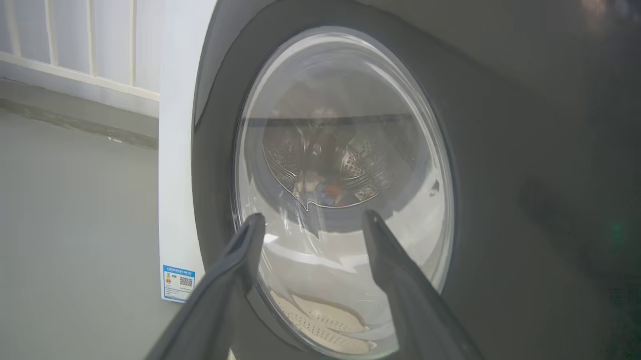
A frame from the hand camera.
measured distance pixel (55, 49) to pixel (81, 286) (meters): 0.987
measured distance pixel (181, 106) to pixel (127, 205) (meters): 0.596
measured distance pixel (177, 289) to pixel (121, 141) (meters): 0.844
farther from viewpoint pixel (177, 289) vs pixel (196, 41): pixel (177, 289)
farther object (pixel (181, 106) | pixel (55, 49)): pixel (55, 49)
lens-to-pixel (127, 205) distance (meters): 0.747
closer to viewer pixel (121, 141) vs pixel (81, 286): pixel (81, 286)
